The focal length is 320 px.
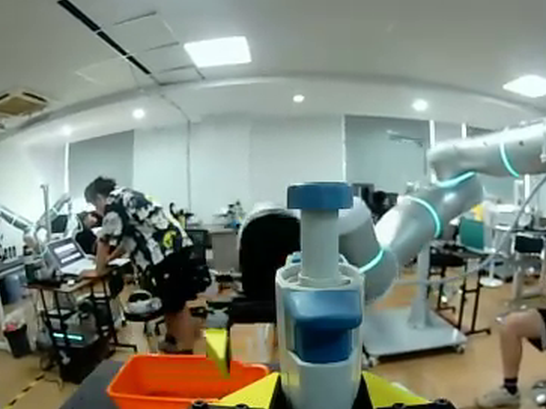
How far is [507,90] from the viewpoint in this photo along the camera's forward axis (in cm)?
337.2

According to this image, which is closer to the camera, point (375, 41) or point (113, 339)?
point (113, 339)

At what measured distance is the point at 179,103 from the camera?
167.53 inches

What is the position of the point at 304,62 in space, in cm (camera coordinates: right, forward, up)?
(31.0, 338.9, 163.6)

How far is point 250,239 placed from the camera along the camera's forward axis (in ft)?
0.98

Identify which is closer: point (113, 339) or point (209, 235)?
point (113, 339)

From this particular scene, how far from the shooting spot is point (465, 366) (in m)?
1.66

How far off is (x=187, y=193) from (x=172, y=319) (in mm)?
3328

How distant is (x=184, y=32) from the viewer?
97.22 inches

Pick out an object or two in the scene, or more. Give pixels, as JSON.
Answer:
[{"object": "pipette", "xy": [319, 406]}]

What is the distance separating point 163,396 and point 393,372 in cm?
170.9

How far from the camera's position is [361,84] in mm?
3746

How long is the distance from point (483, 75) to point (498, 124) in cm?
227.2

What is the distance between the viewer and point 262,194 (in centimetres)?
530.0

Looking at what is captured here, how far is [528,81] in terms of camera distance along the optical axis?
2.67 metres

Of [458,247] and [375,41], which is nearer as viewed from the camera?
[458,247]

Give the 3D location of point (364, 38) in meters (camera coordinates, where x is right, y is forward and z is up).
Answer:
(0.807, 2.692, 1.634)

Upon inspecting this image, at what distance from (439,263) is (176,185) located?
426.6 centimetres
